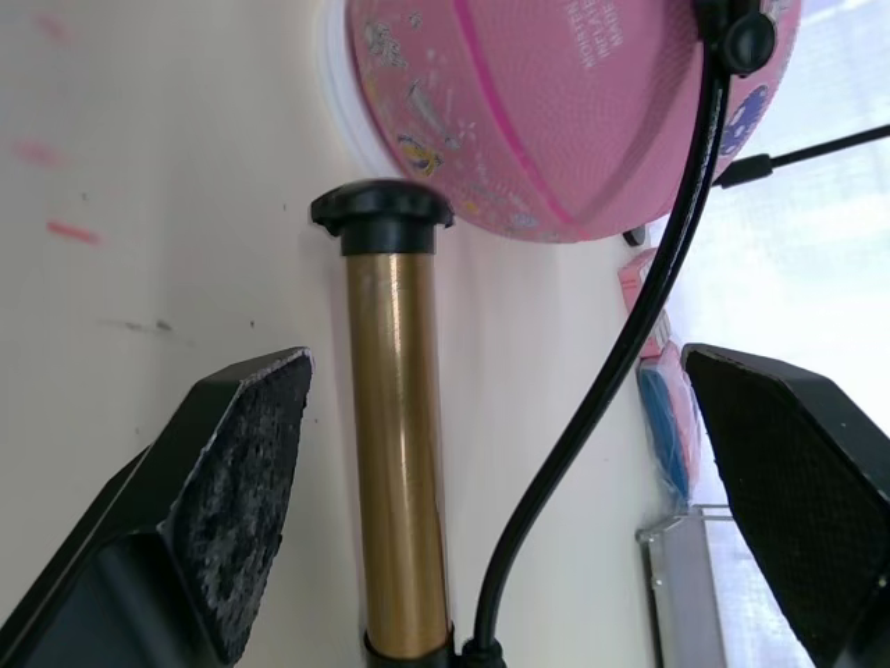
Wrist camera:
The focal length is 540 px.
The estimated length of the black cap @ 384,216 is 1.9 in.
The black cap @ 384,216 is approximately 0.9 in in width.
The black cap @ 384,216 sits 7.0 in from the camera.
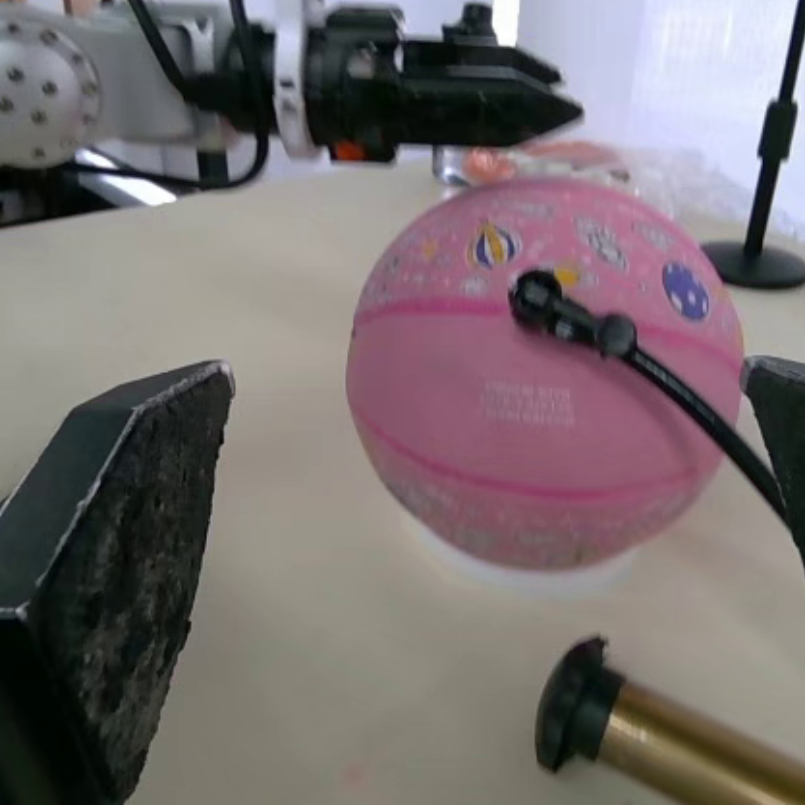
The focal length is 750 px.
The ball @ 541,458 is approximately 6.5 in in width.
The black cap @ 580,690 sits 10.2 in from the camera.
